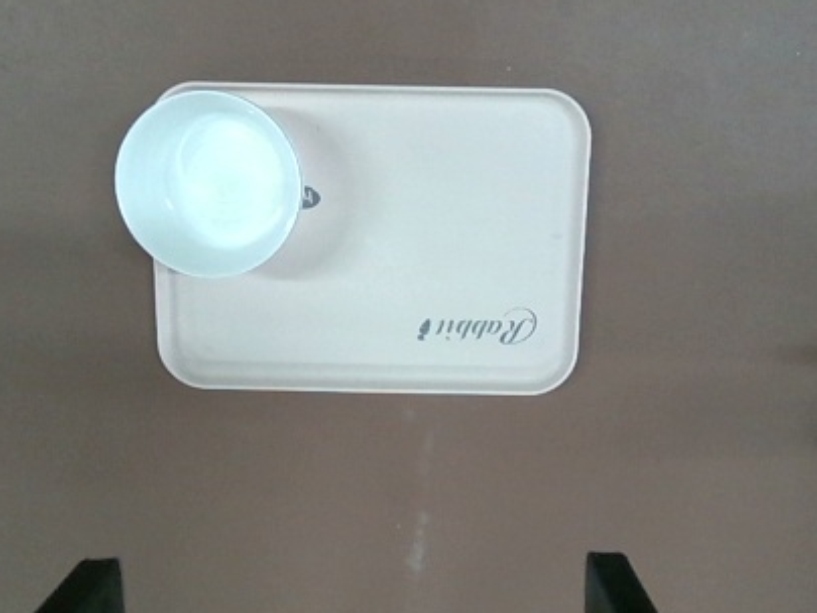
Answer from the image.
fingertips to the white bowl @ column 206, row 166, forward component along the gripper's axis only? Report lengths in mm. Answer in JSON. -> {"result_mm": 383}
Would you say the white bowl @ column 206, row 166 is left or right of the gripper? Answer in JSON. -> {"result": "left"}
